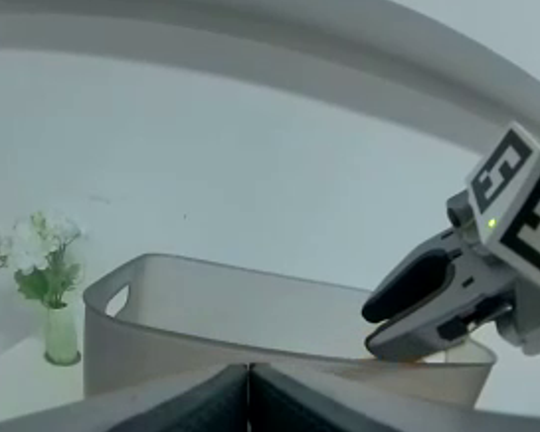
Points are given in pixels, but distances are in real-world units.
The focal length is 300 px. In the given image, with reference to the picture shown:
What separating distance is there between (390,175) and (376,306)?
42.1 cm

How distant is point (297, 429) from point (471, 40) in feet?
2.248

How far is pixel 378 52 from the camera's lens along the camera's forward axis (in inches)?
23.81

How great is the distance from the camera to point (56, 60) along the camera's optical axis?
49.5cm

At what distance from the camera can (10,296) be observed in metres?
0.492

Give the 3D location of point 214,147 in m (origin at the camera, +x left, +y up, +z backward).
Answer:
(0.105, 0.132, -0.556)

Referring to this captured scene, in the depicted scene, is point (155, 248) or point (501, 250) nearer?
point (501, 250)

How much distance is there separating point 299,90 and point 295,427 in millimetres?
596

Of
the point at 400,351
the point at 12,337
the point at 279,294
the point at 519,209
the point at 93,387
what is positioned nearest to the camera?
the point at 519,209

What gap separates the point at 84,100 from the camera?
51.0cm

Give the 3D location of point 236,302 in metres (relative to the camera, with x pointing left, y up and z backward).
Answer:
(0.048, -0.125, -0.419)

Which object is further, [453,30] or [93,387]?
[453,30]

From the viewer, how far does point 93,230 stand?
52.1cm

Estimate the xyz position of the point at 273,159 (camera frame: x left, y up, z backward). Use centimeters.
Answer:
(-0.8, 11.0, -57.6)

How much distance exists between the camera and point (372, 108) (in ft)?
1.994

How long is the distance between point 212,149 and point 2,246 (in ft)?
1.272

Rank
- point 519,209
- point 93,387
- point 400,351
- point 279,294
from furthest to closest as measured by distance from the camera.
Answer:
point 279,294 → point 400,351 → point 93,387 → point 519,209

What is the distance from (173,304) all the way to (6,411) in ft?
0.903

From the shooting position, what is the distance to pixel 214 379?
0.094 m

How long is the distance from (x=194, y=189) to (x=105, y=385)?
0.422 meters

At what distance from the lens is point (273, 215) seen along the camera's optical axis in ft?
1.898

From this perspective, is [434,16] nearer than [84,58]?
Yes

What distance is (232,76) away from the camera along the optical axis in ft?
1.828
